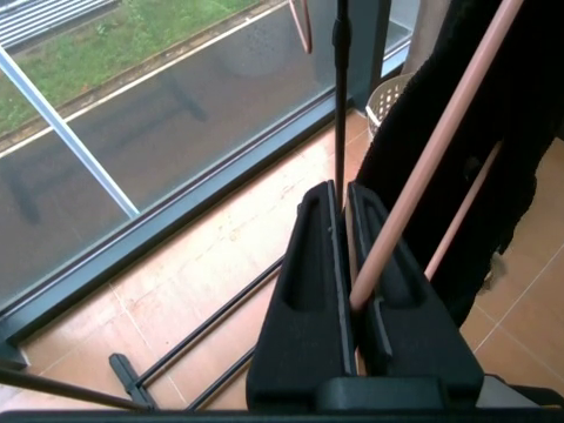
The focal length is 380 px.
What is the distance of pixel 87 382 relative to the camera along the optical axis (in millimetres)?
1147

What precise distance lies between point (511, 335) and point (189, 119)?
1.202m

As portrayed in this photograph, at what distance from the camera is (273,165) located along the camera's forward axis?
1518mm

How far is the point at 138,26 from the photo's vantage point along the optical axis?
0.990 m

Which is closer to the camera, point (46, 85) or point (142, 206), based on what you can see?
point (46, 85)

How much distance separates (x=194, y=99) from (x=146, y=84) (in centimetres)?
17.7

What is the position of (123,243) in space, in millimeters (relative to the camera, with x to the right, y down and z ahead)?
(-537, 108, 1342)

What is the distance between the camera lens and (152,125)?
1209 mm

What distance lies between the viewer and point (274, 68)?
1380 mm

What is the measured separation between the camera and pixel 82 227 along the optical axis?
4.175 ft

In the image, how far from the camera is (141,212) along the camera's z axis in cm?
139.4

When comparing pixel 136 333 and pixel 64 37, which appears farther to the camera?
pixel 136 333

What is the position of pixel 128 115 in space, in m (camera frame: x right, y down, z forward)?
(-0.445, -0.280, 1.143)

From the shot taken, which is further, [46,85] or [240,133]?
[240,133]

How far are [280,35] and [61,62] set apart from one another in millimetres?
678

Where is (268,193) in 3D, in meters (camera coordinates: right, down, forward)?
(-0.052, -0.072, 1.445)

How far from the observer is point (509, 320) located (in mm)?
1092

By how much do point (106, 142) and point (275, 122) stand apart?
651mm

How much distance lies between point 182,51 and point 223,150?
42.8 centimetres

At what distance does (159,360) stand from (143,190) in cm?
55.9

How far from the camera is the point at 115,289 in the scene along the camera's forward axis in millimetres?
1299
